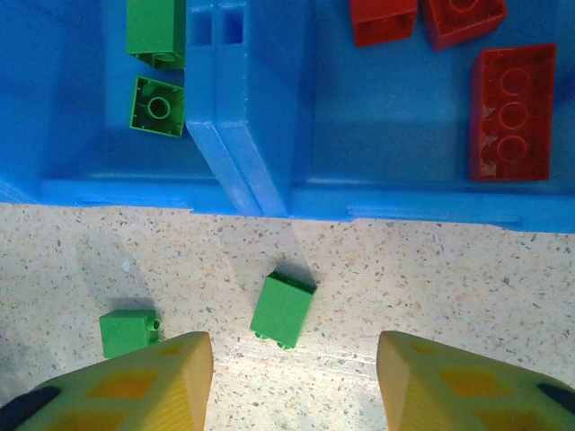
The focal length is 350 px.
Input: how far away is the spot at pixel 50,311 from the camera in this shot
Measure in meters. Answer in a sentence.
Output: The range from the camera to the spot at pixel 50,311 is 0.285m.
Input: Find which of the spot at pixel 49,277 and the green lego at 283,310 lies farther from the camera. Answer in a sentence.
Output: Comparing the spot at pixel 49,277 with the green lego at 283,310, the object at greater depth is the spot at pixel 49,277.
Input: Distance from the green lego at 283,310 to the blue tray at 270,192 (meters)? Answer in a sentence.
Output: In the real scene, the blue tray at 270,192 and the green lego at 283,310 are separated by 0.096m, point to point.
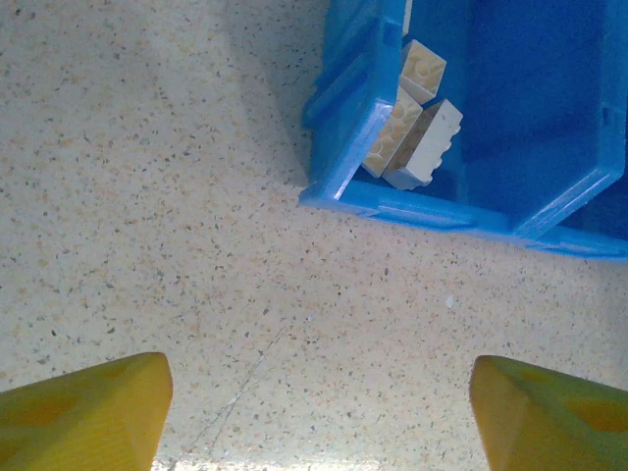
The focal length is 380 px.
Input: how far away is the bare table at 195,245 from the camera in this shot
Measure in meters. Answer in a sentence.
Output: The range from the camera to the bare table at 195,245 is 0.239m.
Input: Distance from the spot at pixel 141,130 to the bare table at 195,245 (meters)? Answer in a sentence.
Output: In the real scene, the bare table at 195,245 and the spot at pixel 141,130 are separated by 0.077m, point to point.
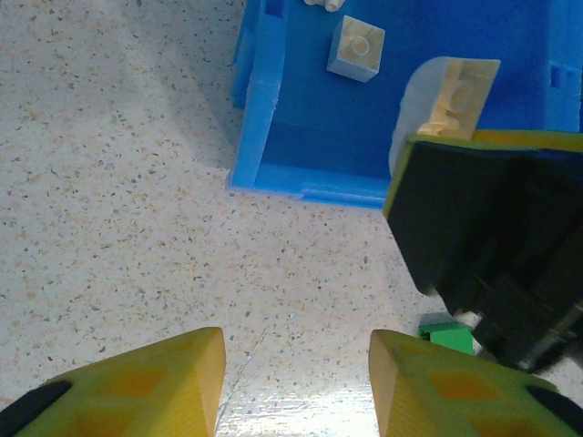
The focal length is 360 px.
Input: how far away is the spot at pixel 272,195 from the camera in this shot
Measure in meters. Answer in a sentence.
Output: The range from the camera to the spot at pixel 272,195 is 0.248m.
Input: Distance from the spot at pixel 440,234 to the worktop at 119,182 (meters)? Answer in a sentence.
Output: In the real scene, the worktop at 119,182 and the spot at pixel 440,234 are separated by 0.191m, point to point.
